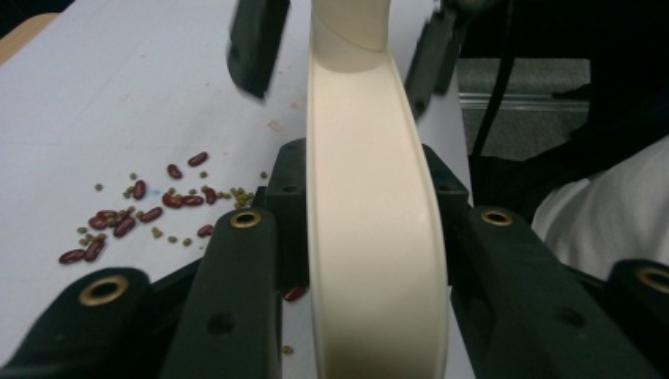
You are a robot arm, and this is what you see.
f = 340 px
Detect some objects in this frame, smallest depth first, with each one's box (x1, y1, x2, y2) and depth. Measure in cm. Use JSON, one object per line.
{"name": "red kidney bean", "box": [281, 287, 308, 302], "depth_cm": 19.8}
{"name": "red kidney bean", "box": [58, 250, 85, 265], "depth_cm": 22.4}
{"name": "red kidney bean", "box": [84, 240, 106, 262], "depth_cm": 22.4}
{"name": "red kidney bean", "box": [114, 216, 136, 238], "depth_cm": 23.6}
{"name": "red kidney bean", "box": [88, 216, 107, 231], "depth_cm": 23.9}
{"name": "red kidney bean", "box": [139, 207, 163, 223], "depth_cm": 24.0}
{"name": "red kidney bean", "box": [181, 196, 204, 207], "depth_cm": 24.3}
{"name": "red kidney bean", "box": [96, 210, 118, 220], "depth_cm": 24.4}
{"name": "red kidney bean", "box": [204, 188, 218, 205], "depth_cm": 24.5}
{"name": "red kidney bean", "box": [163, 193, 183, 208], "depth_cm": 24.6}
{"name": "red kidney bean", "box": [133, 180, 147, 201], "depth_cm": 25.6}

